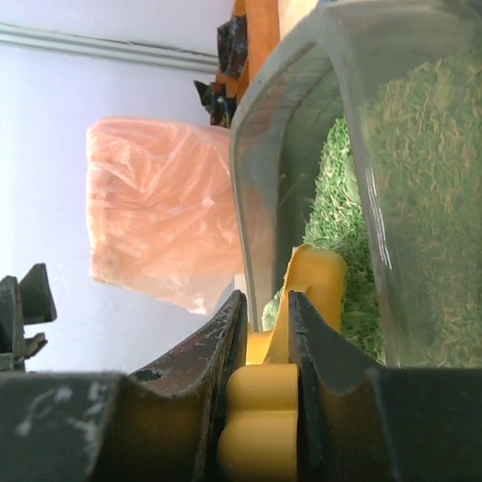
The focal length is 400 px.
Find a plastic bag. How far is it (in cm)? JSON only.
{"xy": [162, 216], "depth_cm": 48.3}
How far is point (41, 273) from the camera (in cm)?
49.9
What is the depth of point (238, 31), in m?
0.584
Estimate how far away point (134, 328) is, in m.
0.867
